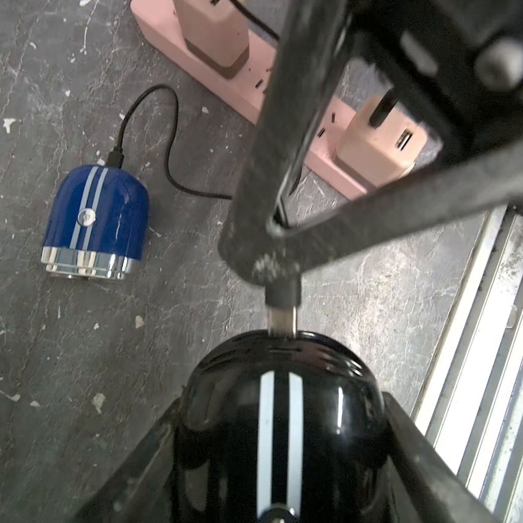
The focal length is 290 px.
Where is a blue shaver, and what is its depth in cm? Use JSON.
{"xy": [95, 236], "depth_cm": 17.4}
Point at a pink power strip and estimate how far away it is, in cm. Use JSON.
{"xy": [240, 91], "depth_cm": 20.3}
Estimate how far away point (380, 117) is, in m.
0.155
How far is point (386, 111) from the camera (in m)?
0.152
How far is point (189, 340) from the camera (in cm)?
19.8
